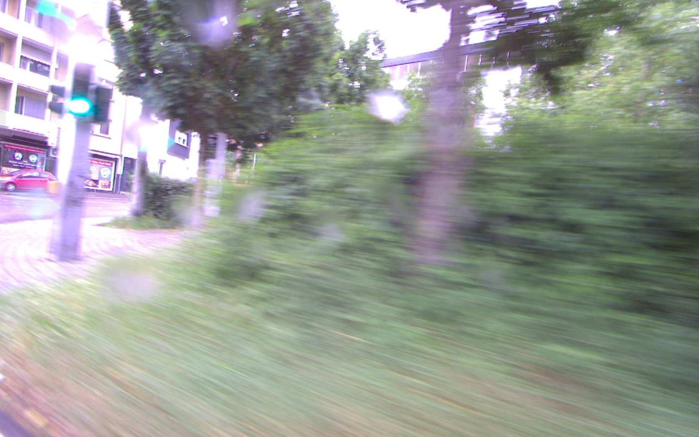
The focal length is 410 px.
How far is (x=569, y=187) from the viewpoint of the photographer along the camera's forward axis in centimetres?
299

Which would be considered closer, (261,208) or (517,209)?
(517,209)

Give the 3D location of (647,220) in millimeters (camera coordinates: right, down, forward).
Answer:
(2174, 18, 2997)

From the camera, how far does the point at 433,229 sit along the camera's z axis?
2903 mm

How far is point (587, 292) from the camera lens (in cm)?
260

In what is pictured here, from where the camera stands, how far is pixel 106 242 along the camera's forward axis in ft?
29.0

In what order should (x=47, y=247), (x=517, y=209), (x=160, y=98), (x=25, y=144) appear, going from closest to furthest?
(x=517, y=209)
(x=47, y=247)
(x=160, y=98)
(x=25, y=144)

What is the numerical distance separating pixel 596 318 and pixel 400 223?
57.2 inches

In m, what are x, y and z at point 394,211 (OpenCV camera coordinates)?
(0.36, -0.05, 3.26)

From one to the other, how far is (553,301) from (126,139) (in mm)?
39186

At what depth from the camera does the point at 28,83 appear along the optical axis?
27.7m

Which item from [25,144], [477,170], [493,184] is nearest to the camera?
[493,184]

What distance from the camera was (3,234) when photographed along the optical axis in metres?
9.27

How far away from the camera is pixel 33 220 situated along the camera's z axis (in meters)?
13.4

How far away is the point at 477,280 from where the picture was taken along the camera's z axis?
278 centimetres

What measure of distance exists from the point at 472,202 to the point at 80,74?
6.26 meters

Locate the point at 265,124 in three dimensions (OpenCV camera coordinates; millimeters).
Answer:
(-3076, -3336, 15111)

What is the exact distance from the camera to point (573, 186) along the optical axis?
2.96 m

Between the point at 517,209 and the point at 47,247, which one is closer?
the point at 517,209

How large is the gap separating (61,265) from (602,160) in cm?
723

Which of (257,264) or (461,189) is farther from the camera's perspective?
(257,264)

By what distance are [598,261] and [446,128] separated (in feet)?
4.57

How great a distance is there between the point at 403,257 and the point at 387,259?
33 cm
